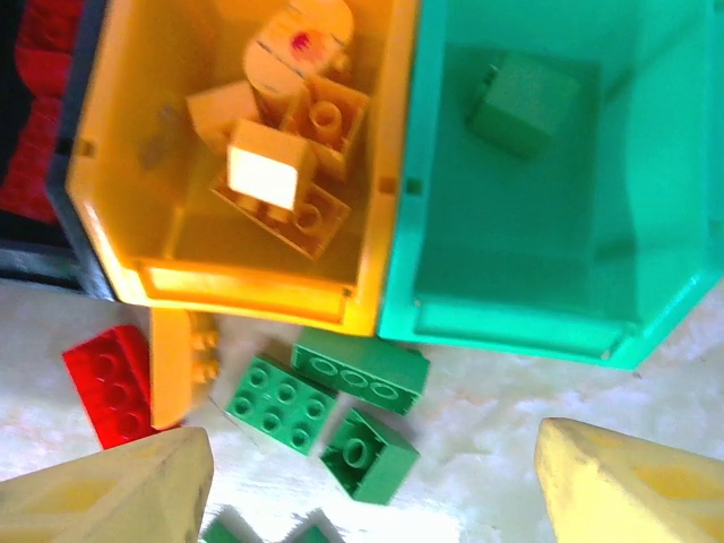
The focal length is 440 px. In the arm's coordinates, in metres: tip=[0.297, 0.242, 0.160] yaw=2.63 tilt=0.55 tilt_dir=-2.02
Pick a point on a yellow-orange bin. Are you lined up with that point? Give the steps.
Yellow-orange bin: at (126, 113)
Spot straight below the gripper: (382, 378)
Error right in the picture: about -0.098 m
Error up in the picture: about 0.111 m
Picture right, in the arm's axes = (cos(yaw), sin(yaw)) = (cos(2.63), sin(2.63)) = (-0.872, 0.490)
Picture up, in the arm's axes = (-sin(yaw), cos(yaw)) = (-0.490, -0.872)
Move = error right * picture right + error up * picture up = -0.098 * (-0.872, 0.490) + 0.111 * (-0.490, -0.872) = (0.031, -0.145) m
New position = tip + move = (0.297, 0.242) + (0.031, -0.145) = (0.328, 0.097) m
Distance to move = sqrt(0.031^2 + (-0.145)^2) = 0.148 m
Lined up (within 0.02 m)? 0.148 >= 0.02, so no
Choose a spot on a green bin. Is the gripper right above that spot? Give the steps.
Green bin: at (668, 170)
Spot straight below the gripper: (382, 378)
Error right in the picture: about 0.121 m
Error up in the picture: about 0.084 m
Picture right, in the arm's axes = (cos(yaw), sin(yaw)) = (cos(2.63), sin(2.63)) = (-0.872, 0.490)
Picture up, in the arm's axes = (-sin(yaw), cos(yaw)) = (-0.490, -0.872)
Move = error right * picture right + error up * picture up = 0.121 * (-0.872, 0.490) + 0.084 * (-0.490, -0.872) = (-0.147, -0.014) m
New position = tip + move = (0.297, 0.242) + (-0.147, -0.014) = (0.150, 0.228) m
Distance to move = sqrt((-0.147)^2 + (-0.014)^2) = 0.148 m
Lined up (within 0.02 m)? 0.148 >= 0.02, so no
